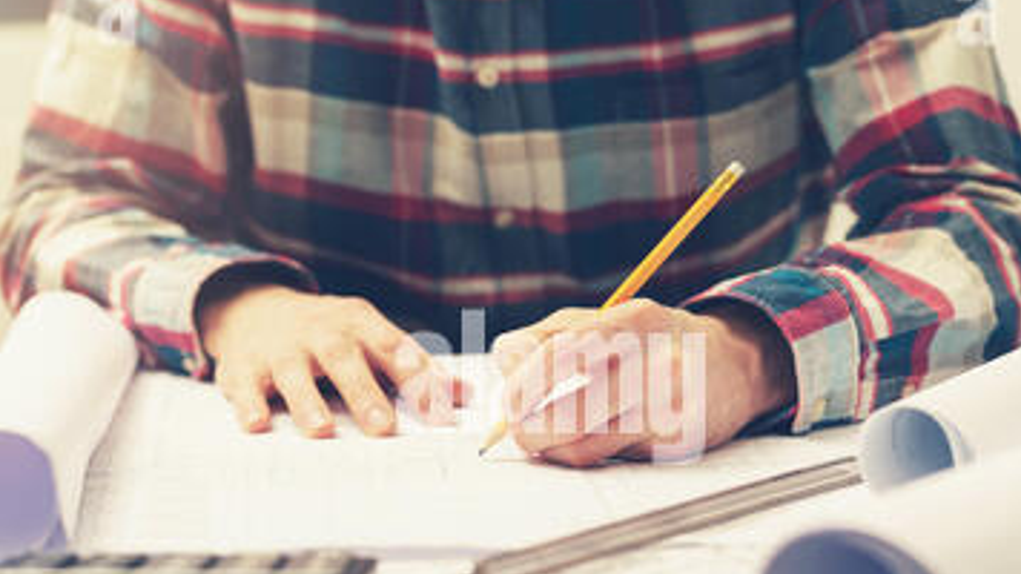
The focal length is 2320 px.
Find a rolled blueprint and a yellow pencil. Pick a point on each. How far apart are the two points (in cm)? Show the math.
Rolled blueprint: at (1019, 397), depth ≈ 105.6 cm
Yellow pencil: at (655, 256), depth ≈ 122.9 cm
Difference across the image ≈ 17.5 cm
Depth difference = 122.9 - 105.6 = 17.3 cm
Distance = sqrt(difference across the image^2 + depth difference^2) = sqrt(17.5^2 + 17.3^2) = 24.6 cm
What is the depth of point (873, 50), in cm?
153.0
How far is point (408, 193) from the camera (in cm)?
165.1
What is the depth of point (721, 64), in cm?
163.9
